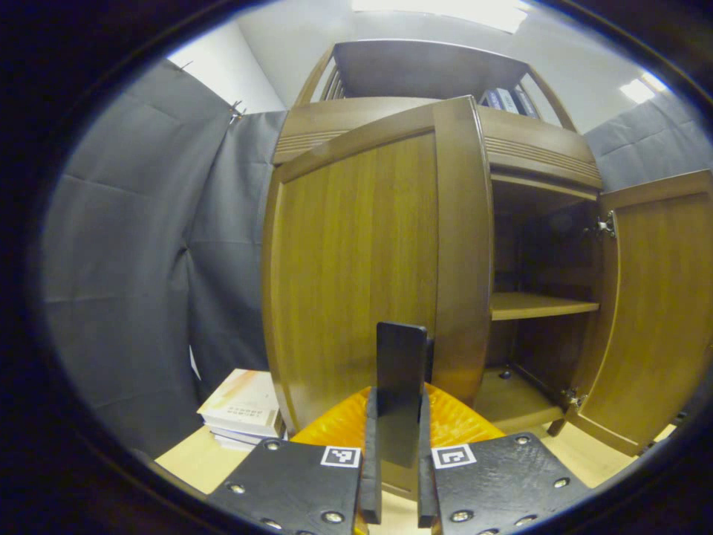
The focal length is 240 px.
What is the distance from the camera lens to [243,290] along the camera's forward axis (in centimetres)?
94.6

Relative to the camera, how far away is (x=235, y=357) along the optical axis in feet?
3.040

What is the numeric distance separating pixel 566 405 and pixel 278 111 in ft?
6.182

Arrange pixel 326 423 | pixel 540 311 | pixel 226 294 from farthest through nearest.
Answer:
pixel 226 294 → pixel 540 311 → pixel 326 423

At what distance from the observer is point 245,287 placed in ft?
3.109

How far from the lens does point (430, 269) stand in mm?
154

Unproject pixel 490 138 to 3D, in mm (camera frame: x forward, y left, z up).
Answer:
(315, -227, 266)

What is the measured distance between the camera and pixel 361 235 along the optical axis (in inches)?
7.20

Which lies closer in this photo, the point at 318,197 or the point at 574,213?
the point at 318,197

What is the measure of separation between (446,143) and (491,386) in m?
0.713

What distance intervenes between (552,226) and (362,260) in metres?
0.599

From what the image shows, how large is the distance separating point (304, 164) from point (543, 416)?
2.305 feet

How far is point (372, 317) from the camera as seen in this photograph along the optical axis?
0.573 ft

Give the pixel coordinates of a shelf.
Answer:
[538, 305]

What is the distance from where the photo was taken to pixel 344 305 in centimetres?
18.7

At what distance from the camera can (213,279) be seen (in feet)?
2.979

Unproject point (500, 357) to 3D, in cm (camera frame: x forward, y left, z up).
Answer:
(65.6, -48.9, -36.0)

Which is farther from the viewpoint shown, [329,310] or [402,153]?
[329,310]

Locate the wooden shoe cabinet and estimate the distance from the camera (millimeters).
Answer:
(534, 145), 300 millimeters
